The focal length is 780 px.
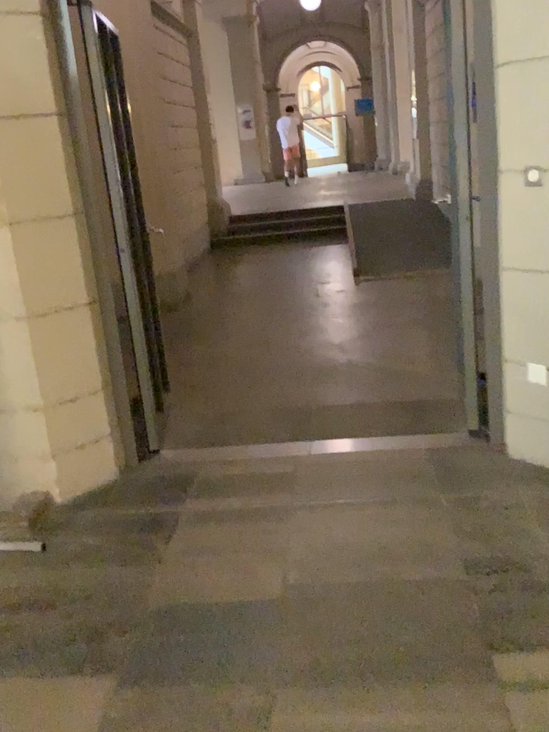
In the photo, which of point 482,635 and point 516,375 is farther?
point 516,375

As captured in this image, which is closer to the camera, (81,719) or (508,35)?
(81,719)

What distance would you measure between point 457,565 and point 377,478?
0.78 metres

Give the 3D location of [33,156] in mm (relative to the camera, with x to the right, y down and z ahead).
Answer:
(-993, -863, 3152)

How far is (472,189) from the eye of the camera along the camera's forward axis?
336cm

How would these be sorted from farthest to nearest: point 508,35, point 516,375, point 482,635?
point 516,375, point 508,35, point 482,635

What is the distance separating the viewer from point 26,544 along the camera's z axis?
3.09 m

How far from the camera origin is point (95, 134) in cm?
343

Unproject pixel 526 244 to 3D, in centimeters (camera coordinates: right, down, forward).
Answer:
(97, -47, 297)

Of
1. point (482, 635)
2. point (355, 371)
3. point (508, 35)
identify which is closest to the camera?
point (482, 635)

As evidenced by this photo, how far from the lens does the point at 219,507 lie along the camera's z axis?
3.25 metres

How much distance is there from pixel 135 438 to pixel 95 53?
1814 mm

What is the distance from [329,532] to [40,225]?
1.71 meters

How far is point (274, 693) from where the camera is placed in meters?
2.14

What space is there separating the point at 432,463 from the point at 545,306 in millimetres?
930

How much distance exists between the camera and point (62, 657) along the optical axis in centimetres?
237

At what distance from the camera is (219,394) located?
462 centimetres

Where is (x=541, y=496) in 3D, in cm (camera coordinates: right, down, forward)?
(103, 50, 303)

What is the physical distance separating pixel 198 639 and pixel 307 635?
333 mm

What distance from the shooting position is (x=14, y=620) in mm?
2575

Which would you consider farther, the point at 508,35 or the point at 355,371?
the point at 355,371

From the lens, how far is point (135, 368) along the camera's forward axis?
3738mm

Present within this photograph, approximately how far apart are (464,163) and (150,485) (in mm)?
2015
